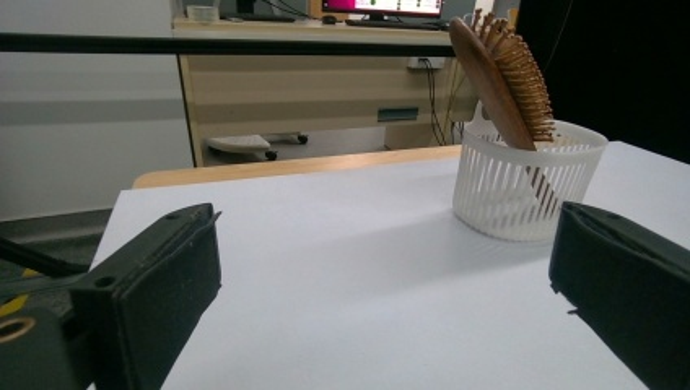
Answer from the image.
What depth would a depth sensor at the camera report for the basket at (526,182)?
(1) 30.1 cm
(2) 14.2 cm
1
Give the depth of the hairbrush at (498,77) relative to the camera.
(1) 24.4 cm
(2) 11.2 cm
1
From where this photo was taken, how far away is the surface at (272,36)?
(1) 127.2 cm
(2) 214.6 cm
1
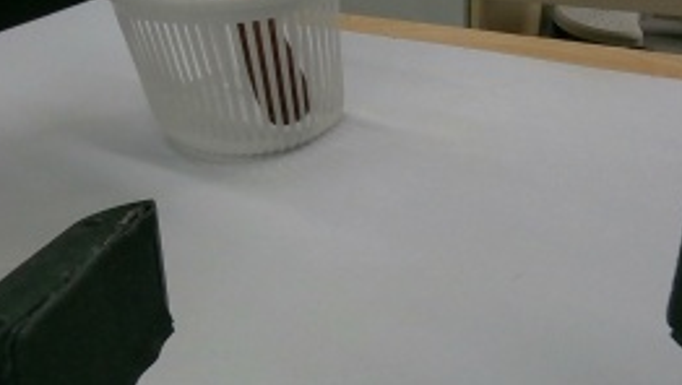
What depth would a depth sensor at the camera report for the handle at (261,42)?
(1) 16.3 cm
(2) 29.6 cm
2
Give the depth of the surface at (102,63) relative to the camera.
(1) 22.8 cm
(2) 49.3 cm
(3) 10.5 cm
2
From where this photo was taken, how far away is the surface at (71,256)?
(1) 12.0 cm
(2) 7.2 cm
2
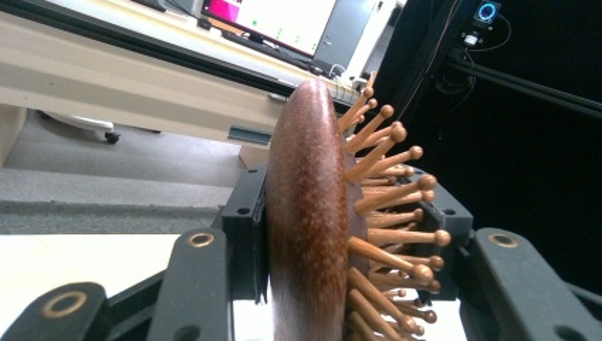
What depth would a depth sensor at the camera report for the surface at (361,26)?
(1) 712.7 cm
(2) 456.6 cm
2
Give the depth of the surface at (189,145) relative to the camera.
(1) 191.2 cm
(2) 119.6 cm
1
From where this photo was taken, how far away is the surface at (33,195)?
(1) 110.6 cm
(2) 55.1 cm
1
